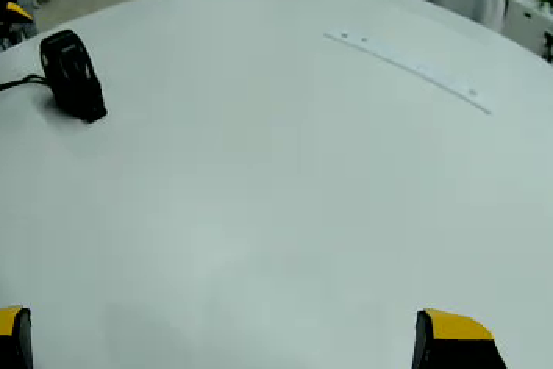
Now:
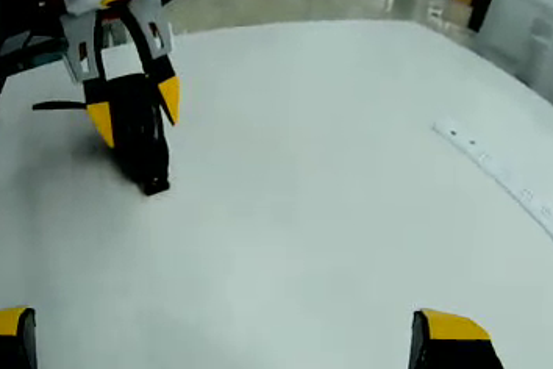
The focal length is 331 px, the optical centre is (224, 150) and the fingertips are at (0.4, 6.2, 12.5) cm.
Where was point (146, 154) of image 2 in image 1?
[82, 91]
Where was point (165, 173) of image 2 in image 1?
[103, 106]
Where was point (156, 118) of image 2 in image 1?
[86, 57]
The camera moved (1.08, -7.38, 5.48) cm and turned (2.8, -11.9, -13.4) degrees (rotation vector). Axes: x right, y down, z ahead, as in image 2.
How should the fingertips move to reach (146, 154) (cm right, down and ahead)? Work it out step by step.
Same point in image 1: (82, 91)
Lens distortion: too large to triangulate
Depth ~ 29.8 cm
Right of the camera ~ -7.2 cm
Down from the camera ~ 0.3 cm
From the fingertips = (right, down, depth) - fingertips = (-7.2, 0.3, 29.8) - (0.4, 6.2, 12.5) = (-7.6, -5.9, 17.3) cm
Between the fingers? no
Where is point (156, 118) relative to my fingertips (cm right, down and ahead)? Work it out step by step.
Same point in image 1: (86, 57)
Lens distortion: too large to triangulate
Depth ~ 29.6 cm
Right of the camera ~ -6.2 cm
Down from the camera ~ -3.0 cm
From the fingertips = (right, down, depth) - fingertips = (-6.2, -3.0, 29.6) - (0.4, 6.2, 12.5) = (-6.6, -9.2, 17.1) cm
Between the fingers? no
